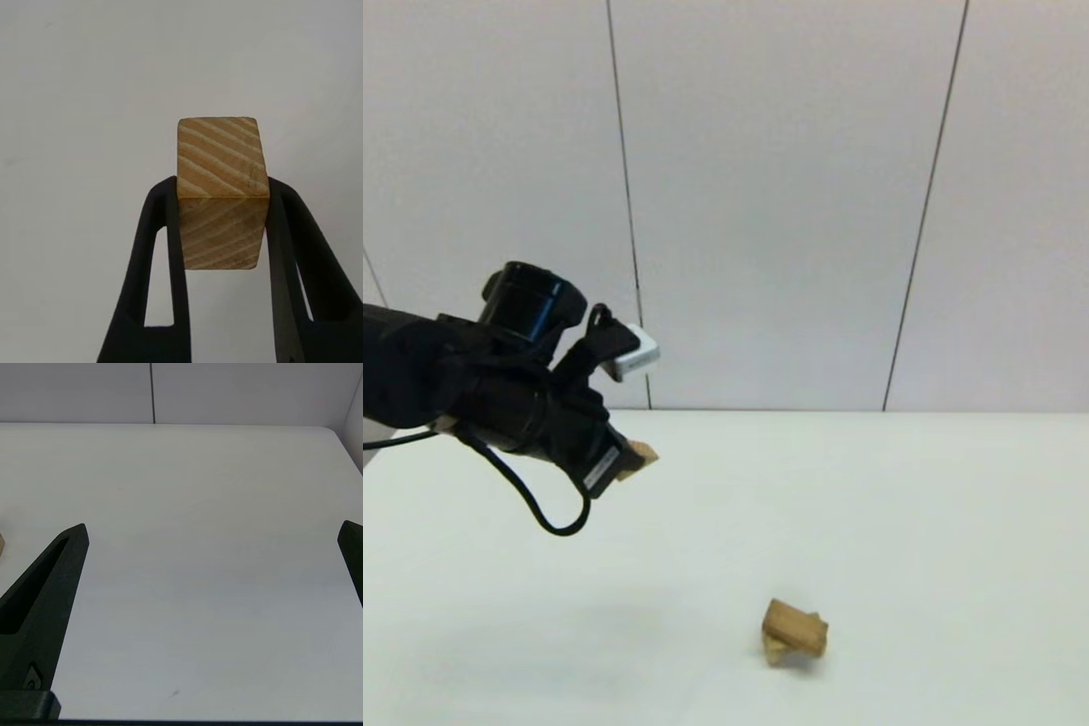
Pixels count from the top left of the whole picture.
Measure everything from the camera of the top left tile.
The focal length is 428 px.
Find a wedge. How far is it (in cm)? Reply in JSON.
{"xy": [218, 166], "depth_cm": 12.3}
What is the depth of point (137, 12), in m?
0.324
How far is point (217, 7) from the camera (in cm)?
31.5
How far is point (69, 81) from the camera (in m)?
0.332
